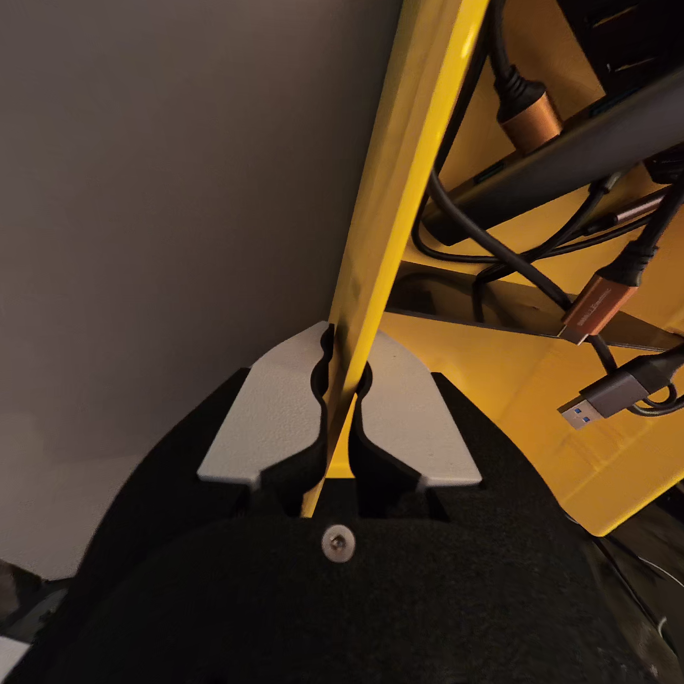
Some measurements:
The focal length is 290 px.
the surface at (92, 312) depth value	16.5 cm.
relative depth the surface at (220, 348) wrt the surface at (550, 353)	-3.6 cm.
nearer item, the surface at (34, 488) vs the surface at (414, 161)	The surface at (414, 161).
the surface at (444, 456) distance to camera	6.8 cm.
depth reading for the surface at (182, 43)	11.5 cm.
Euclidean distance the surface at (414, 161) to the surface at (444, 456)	7.0 cm.
